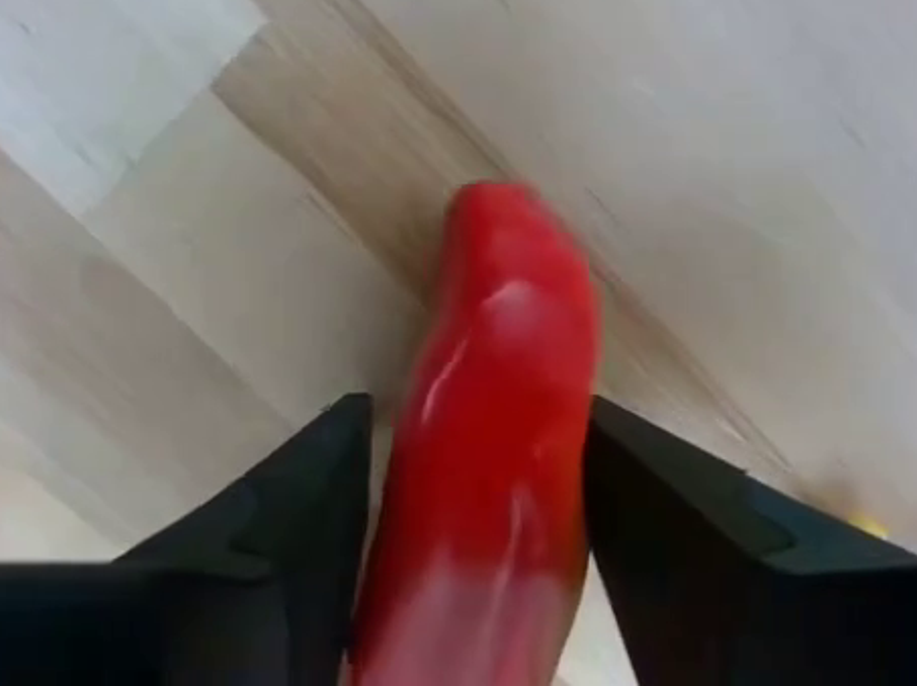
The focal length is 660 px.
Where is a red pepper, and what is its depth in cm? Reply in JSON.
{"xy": [474, 575], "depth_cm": 8.0}
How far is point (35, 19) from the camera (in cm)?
9.3
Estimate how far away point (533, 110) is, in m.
0.094
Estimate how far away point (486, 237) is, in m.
0.082
